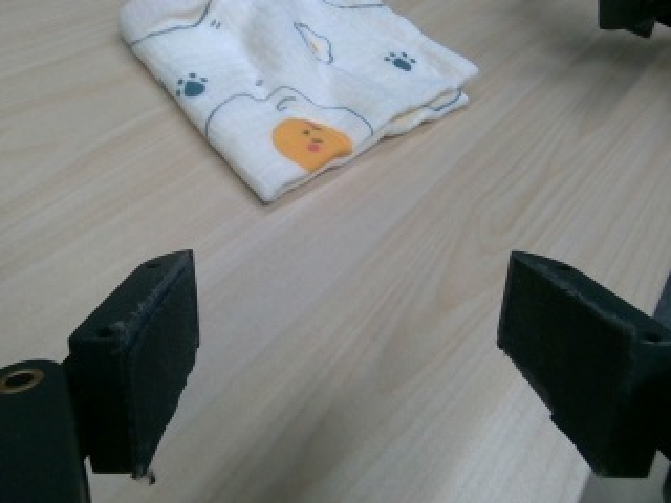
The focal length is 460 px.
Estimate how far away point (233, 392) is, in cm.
14.8
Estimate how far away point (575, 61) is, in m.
0.304
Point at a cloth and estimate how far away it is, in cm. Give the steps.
Position in the image: (298, 78)
Endpoints: (177, 100), (466, 100)
Size in pixels = 466 - 177 = 289 px
Actual size: about 15.7 cm
Distance from the camera = focal length * actual size / size in pixels = 460 * 15.7 / 289 = 25.0 cm
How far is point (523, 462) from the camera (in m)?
0.148
